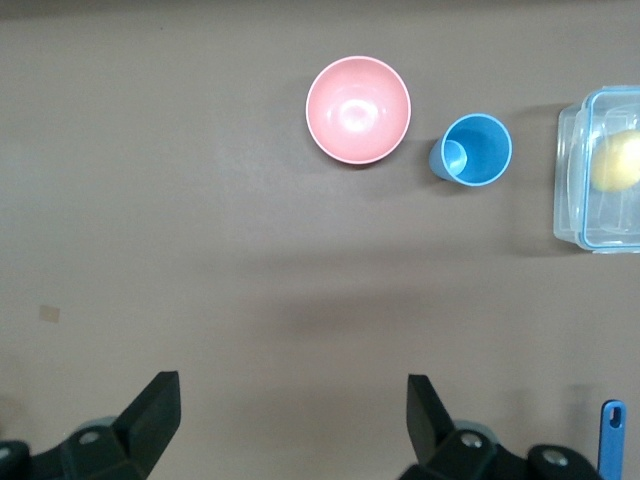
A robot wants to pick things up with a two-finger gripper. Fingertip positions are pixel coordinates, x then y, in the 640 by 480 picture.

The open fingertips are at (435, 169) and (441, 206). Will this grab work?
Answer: No

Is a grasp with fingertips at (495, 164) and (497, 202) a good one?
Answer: No

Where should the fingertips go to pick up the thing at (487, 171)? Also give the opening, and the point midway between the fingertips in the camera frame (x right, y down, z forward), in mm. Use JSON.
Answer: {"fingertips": [[453, 117], [455, 190]], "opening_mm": 90, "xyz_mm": [165, -110, 482]}

